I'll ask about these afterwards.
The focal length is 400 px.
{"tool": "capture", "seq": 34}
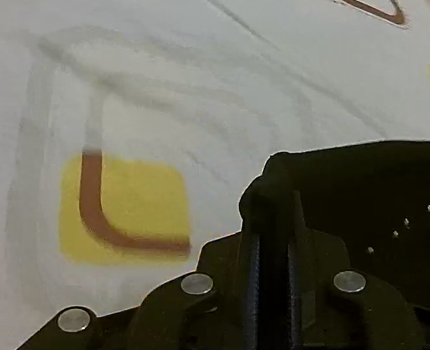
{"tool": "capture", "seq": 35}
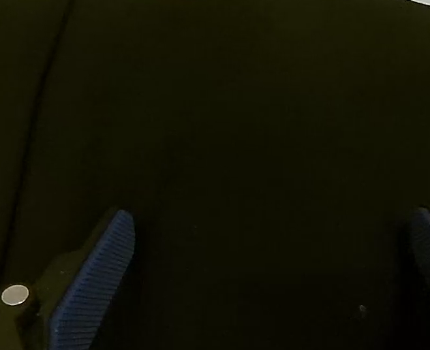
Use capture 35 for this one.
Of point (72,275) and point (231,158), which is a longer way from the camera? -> Point (231,158)
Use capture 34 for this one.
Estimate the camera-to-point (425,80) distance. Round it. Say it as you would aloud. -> Nineteen inches
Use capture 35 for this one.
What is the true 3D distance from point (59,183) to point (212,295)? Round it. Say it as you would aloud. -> Two inches
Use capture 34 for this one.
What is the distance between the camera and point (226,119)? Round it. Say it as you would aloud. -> Twelve inches
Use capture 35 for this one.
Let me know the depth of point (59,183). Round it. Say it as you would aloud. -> Five inches
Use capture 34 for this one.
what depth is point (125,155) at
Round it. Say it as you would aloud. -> Ten inches
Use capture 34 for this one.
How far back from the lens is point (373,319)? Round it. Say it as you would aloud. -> Three inches
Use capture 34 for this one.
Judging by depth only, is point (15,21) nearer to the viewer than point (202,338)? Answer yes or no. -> No
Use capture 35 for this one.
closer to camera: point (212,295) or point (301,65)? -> Point (212,295)
